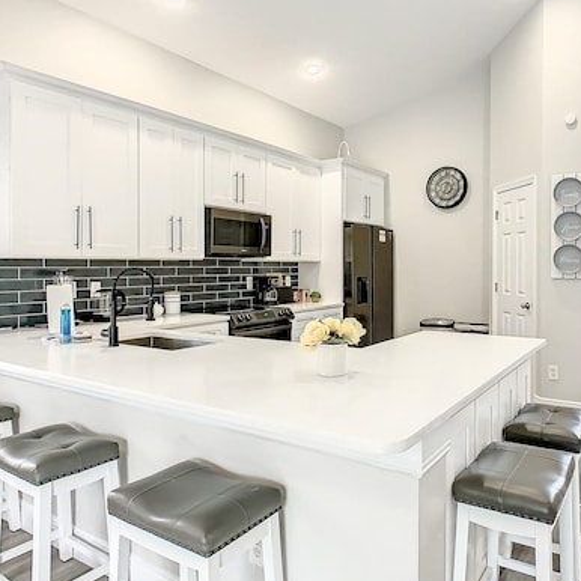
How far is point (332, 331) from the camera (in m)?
1.649
